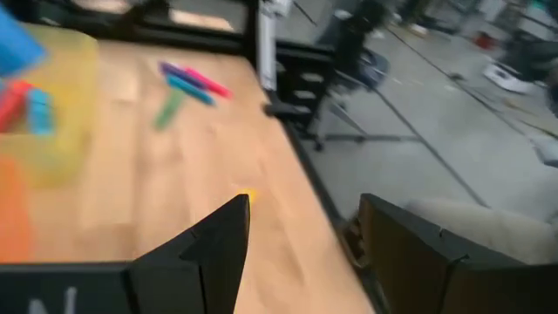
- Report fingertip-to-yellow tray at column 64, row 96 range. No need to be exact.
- 37 cm
